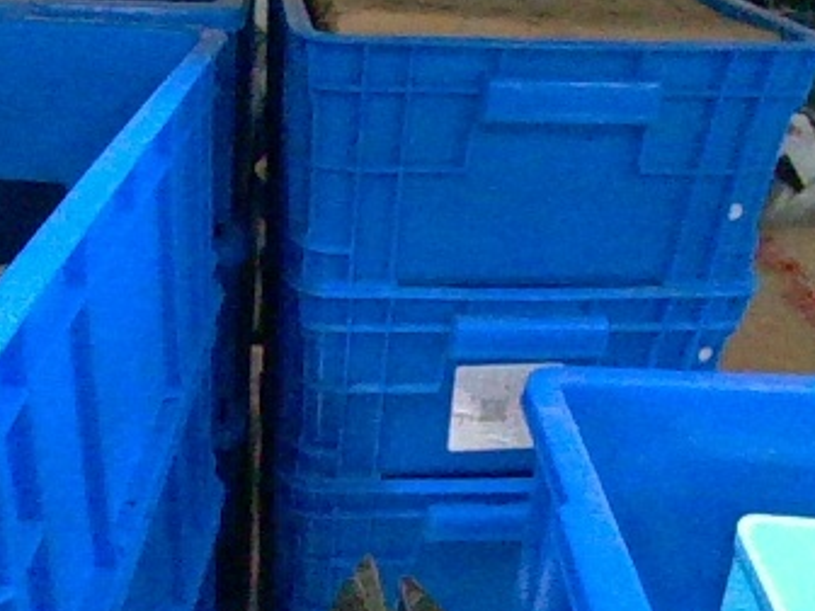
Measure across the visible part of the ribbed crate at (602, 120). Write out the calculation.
Real size ≈ 30.7 cm
Endpoints: (280, 112), (787, 126)
Size in the image = √((787 − 280)² + (126 − 112)²) = 507 px
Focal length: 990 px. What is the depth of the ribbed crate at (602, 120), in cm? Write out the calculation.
Distance from the camera = focal length × real size / size in the image = 990 × 30.7 / 507 = 59.9 cm
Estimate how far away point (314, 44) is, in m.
0.549
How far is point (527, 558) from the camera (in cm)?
50.6
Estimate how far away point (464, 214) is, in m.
0.606
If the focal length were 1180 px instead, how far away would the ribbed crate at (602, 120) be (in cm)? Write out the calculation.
Distance from the camera = focal length × real size / size in the image = 1180 × 30.7 / 507 = 71.5 cm
